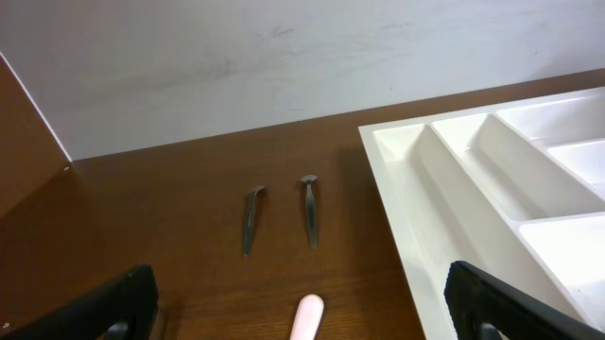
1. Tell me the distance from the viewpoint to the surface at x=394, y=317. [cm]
24.5 centimeters
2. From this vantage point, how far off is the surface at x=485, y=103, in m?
0.532 meters
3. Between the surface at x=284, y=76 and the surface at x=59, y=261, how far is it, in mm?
443 millimeters
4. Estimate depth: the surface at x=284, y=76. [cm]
57.7 centimeters
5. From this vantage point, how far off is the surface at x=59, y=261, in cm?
38.4 centimeters
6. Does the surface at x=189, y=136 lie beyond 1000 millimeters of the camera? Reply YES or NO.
NO
